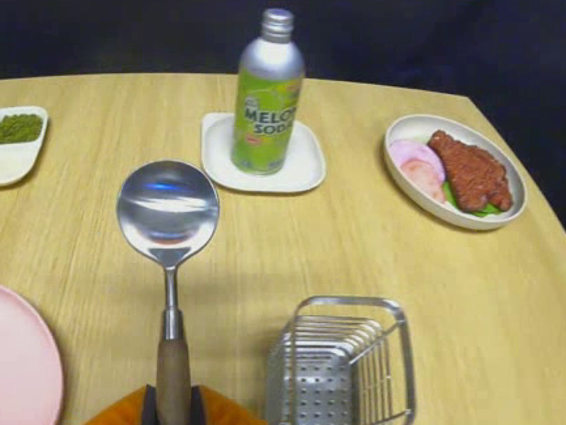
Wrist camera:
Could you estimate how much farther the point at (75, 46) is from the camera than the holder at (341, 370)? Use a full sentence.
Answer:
The point at (75, 46) is farther from the camera than the holder at (341, 370) by 304 millimetres.
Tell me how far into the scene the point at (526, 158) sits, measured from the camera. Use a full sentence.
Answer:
Looking through the camera, the point at (526, 158) is about 751 millimetres away.
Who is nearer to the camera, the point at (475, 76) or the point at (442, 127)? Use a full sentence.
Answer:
Between the point at (475, 76) and the point at (442, 127), the one more in the foreground is the point at (442, 127).
